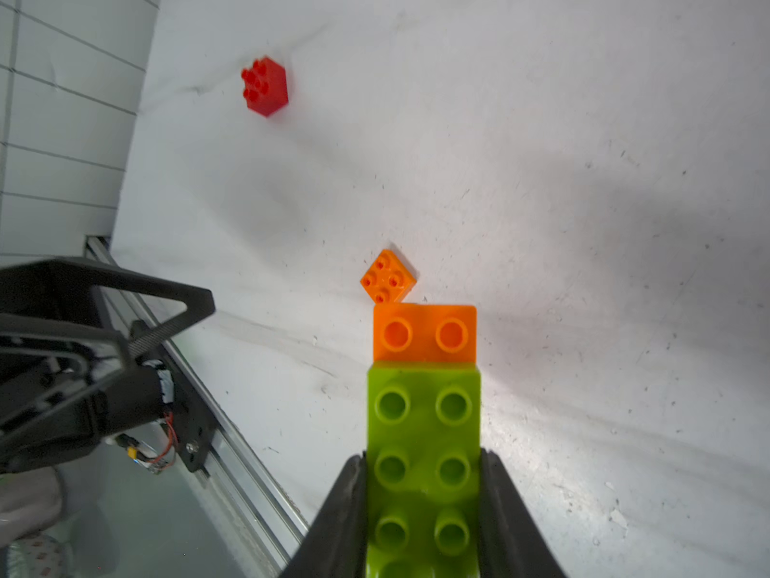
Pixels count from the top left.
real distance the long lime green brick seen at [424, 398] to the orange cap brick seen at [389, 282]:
15 centimetres.
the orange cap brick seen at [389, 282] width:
3 centimetres.
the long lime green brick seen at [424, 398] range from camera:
8 centimetres.
